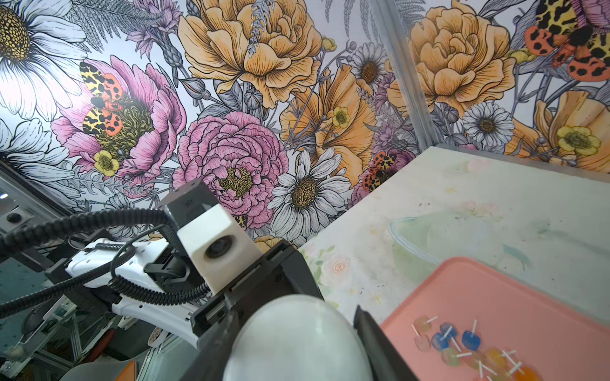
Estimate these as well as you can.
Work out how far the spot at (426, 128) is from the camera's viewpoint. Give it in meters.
That's 0.711 m.
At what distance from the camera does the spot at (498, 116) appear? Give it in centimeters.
Somewhere near 51.0 cm.
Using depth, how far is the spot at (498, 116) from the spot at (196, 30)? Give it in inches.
Best guess: 29.5 in.
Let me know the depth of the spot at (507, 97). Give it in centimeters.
Looks like 46.6 cm.
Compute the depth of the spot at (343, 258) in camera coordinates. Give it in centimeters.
About 58.8 cm.
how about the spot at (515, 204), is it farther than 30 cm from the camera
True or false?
true
